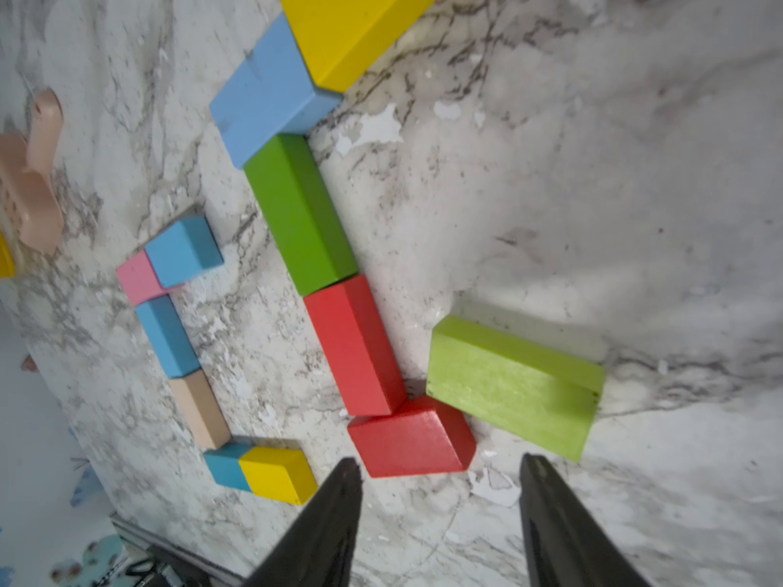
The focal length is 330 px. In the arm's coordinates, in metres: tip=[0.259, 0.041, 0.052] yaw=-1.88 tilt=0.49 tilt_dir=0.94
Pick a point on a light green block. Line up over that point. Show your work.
Light green block: at (512, 386)
Going straight down, the gripper lands at: (476, 408)
Error right in the picture ~ 0.013 m
Error up in the picture ~ 0.012 m
Picture right, in the arm's axes = (cos(yaw), sin(yaw)) = (cos(-1.88), sin(-1.88)) = (-0.304, -0.953)
Picture up, in the arm's axes = (-sin(yaw), cos(yaw)) = (0.953, -0.304)
Move = error right * picture right + error up * picture up = 0.013 * (-0.304, -0.953) + 0.012 * (0.953, -0.304) = (0.007, -0.016) m
Target = tip + move = (0.259, 0.041) + (0.007, -0.016) = (0.266, 0.025) m
Distance to move = sqrt(0.007**2 + (-0.016)**2) = 0.017 m
Already lined up (within 0.02 m)? 0.017 < 0.02, so yes
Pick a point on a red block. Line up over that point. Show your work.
Red block: at (356, 346)
Going straight down, the gripper lands at: (476, 408)
Error right in the picture ~ -0.057 m
Error up in the picture ~ 0.010 m
Picture right, in the arm's axes = (cos(yaw), sin(yaw)) = (cos(-1.88), sin(-1.88)) = (-0.304, -0.953)
Picture up, in the arm's axes = (-sin(yaw), cos(yaw)) = (0.953, -0.304)
Move = error right * picture right + error up * picture up = -0.057 * (-0.304, -0.953) + 0.010 * (0.953, -0.304) = (0.027, 0.051) m
Target = tip + move = (0.259, 0.041) + (0.027, 0.051) = (0.286, 0.092) m
Distance to move = sqrt(0.027**2 + 0.051**2) = 0.058 m
Already lined up (within 0.02 m)? 0.058 >= 0.02, so no
